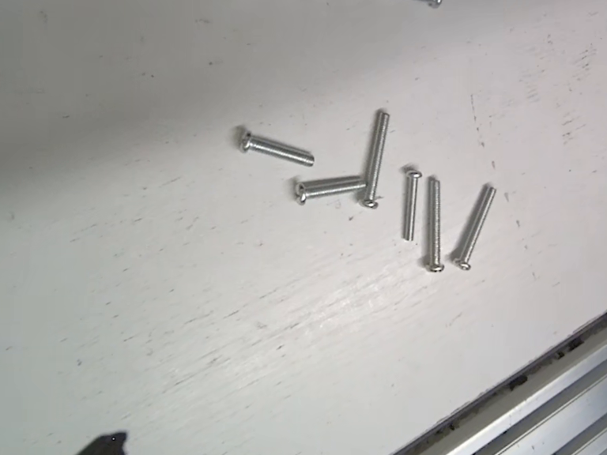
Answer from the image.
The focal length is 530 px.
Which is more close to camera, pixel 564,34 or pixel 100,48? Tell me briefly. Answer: That's pixel 100,48.
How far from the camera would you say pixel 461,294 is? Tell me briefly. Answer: That's 275 millimeters.
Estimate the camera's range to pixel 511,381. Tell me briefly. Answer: I'd estimate 291 millimeters.
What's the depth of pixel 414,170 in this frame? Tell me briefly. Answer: Its depth is about 258 millimeters.
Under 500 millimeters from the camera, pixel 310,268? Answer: yes
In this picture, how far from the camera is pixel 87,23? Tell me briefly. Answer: About 217 millimeters from the camera.
